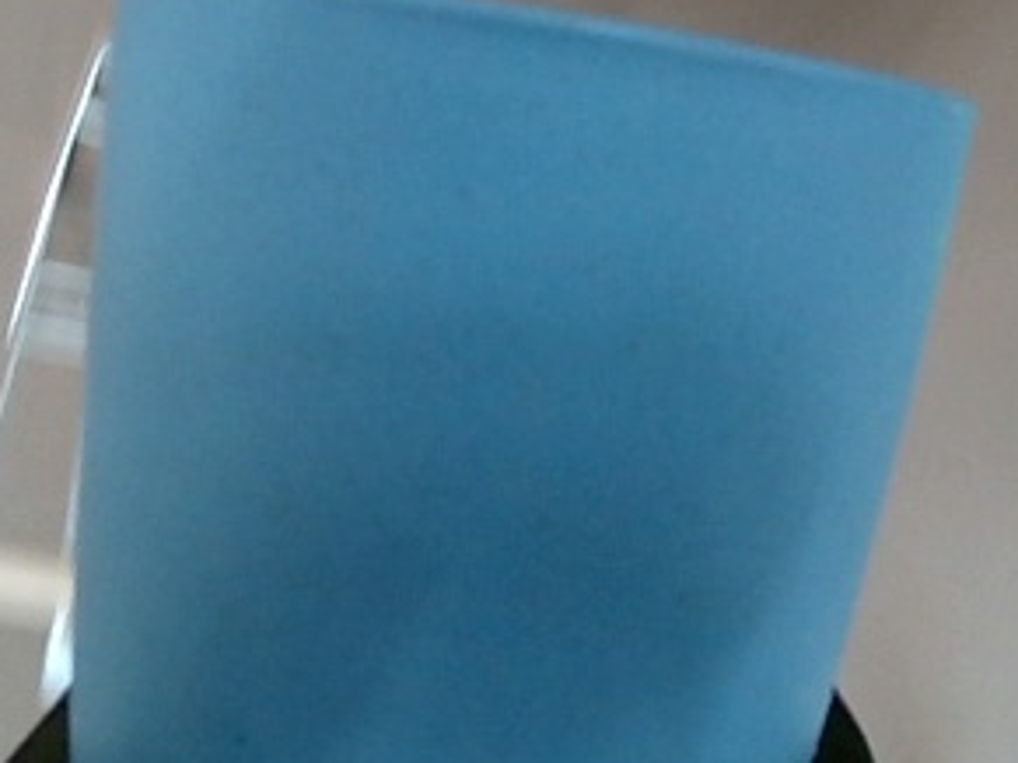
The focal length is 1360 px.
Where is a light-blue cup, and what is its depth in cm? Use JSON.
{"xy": [498, 533], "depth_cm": 9.7}
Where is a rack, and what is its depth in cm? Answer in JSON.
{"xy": [61, 260], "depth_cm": 50.3}
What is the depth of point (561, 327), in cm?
9.3
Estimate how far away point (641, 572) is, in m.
0.10
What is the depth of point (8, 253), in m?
0.50
